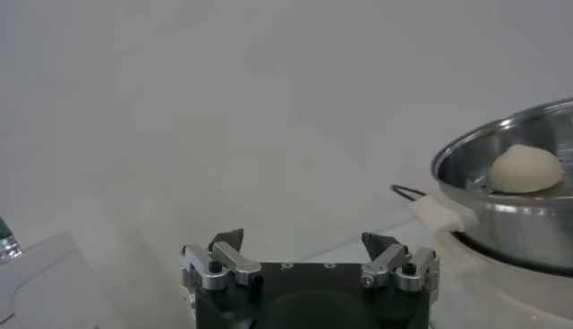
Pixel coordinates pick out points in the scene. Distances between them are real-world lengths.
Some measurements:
The straight-line distance between pixel 441,131 and pixel 425,32 is 0.211 meters.
A straight line from pixel 125,190 to pixel 132,222 would be 0.081 meters long.
Seen from the camera, pixel 125,190 lies at a depth of 0.710 meters.
The z-distance from the camera to pixel 132,222 is 0.728 meters.
The distance from the camera to pixel 425,32 is 0.604 meters.
As the crow flies, pixel 318,72 to pixel 296,137 is 0.146 meters.
